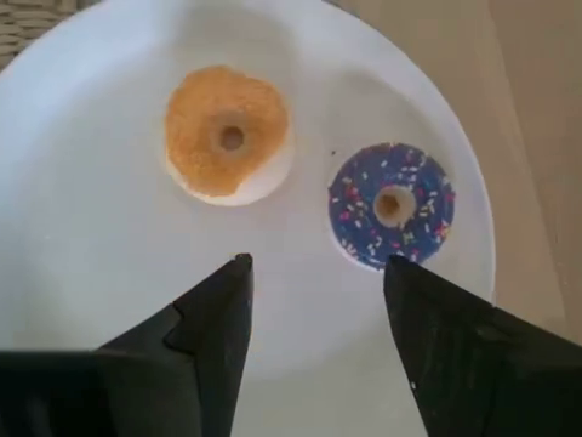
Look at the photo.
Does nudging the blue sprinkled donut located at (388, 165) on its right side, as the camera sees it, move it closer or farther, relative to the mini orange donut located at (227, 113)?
closer
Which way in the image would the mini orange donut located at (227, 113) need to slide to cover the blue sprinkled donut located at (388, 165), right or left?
right
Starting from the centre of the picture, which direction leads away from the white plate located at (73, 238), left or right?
right
